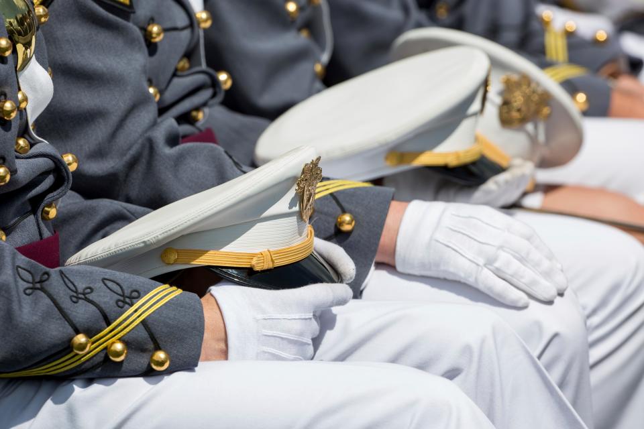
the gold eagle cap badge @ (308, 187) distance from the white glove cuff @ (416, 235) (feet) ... 0.7
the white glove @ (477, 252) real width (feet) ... 0.3
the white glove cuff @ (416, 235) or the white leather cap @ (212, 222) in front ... white leather cap
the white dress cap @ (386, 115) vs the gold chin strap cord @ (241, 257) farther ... white dress cap
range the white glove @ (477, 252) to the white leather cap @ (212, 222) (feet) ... 1.1
